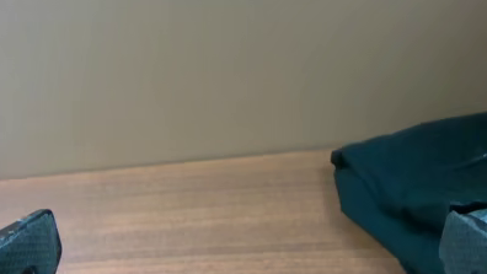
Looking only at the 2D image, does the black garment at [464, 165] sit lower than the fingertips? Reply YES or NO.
NO.

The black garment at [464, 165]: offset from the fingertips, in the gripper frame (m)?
It's 0.235 m right, 0.205 m down and 0.310 m forward in the gripper's frame.

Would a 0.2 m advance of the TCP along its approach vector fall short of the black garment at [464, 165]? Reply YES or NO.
YES.

